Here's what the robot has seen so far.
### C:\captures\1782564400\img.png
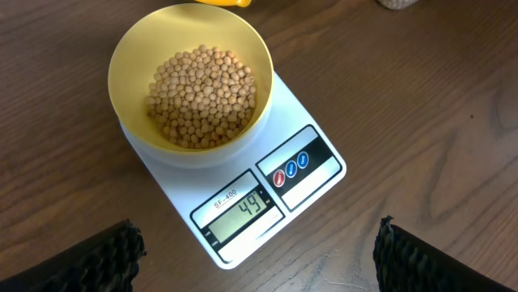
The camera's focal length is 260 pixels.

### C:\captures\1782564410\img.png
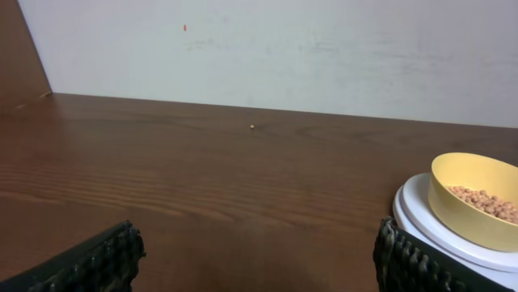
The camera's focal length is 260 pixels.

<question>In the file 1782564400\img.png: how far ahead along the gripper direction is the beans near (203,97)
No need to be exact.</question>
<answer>about 15 centimetres</answer>
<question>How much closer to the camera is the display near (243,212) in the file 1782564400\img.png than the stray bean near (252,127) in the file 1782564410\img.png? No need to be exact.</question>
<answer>29 centimetres</answer>
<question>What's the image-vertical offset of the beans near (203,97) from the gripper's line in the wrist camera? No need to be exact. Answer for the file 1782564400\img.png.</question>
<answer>up by 1 centimetre</answer>
